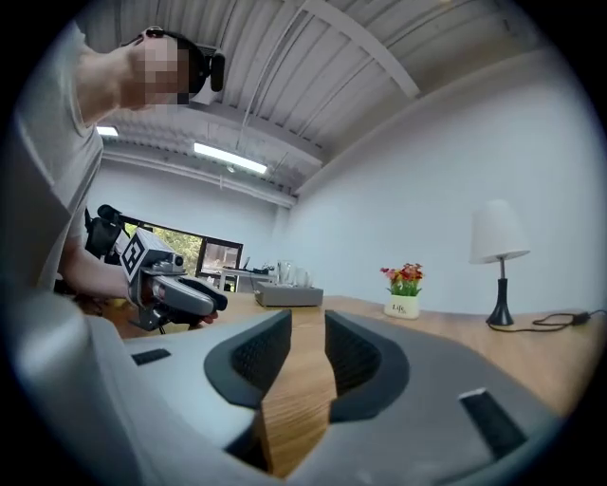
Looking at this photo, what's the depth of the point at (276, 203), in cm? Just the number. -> 350.6
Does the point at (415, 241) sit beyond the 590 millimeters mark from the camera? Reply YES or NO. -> YES
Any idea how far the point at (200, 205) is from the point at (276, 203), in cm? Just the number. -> 184.3
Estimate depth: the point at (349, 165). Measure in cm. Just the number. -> 185.3
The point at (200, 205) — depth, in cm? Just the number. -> 287.3
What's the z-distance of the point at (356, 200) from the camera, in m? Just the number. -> 1.633
